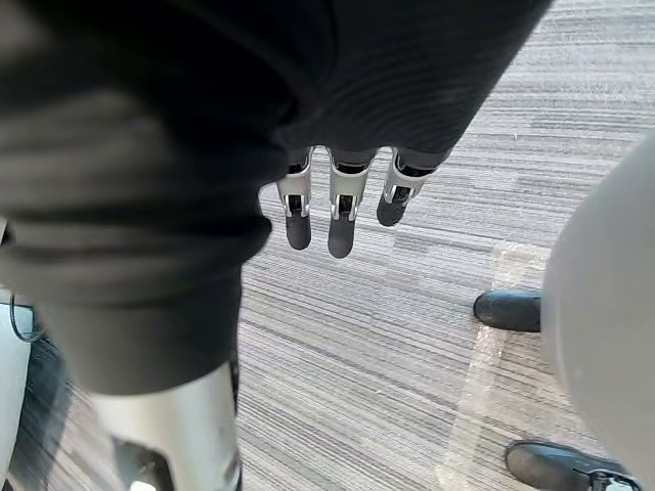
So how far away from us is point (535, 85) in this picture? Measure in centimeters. The depth is 52.7 centimeters.
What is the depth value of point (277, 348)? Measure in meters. The camera is 0.663 meters from point (277, 348).
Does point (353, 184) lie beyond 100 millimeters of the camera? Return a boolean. true
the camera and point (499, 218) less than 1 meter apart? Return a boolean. true
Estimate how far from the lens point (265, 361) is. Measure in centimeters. Depth: 67.1 centimeters.
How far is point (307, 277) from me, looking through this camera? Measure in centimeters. Maybe 66.1 centimeters.
